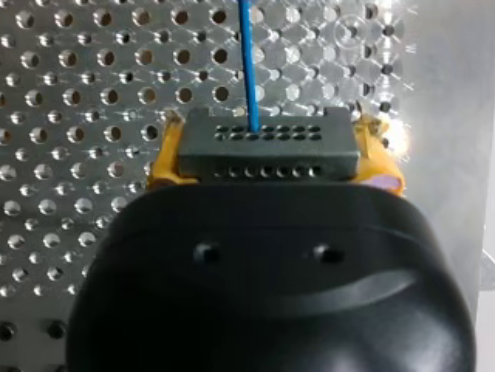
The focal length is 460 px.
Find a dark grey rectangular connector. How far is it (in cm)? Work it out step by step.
Pixel: (303, 149)
Edges: (179, 145), (356, 143)
Size in the image = √((356 - 179)² + (145 - 143)²) = 177 px
Physical size ≈ 4.7 cm
Depth = focal length × physical size / size in the image = 460 × 4.7 / 177 = 12.2 cm
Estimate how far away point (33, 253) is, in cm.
26.9
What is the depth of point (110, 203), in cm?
26.5
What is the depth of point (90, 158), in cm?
25.9
